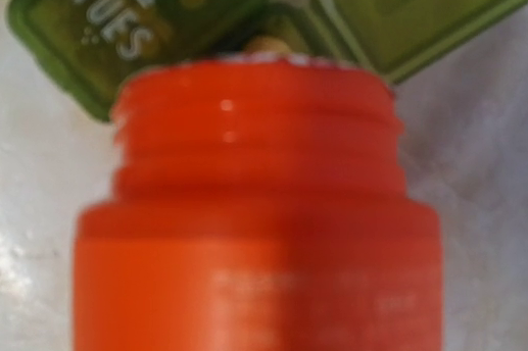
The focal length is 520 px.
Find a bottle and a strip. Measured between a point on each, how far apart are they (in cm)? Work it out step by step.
Bottle: pixel (259, 244), depth: about 5.0 cm
Strip: pixel (142, 9), depth: about 8.2 cm
Difference in the image plane: about 3.9 cm
Depth difference = 8.2 - 5.0 = 3.2 cm
Distance = sqrt(difference in the image plane^2 + depth difference^2) = sqrt(3.9^2 + 3.2^2) = 5.0 cm
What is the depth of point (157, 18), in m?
0.083
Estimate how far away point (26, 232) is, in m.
0.119
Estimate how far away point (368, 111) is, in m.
0.062
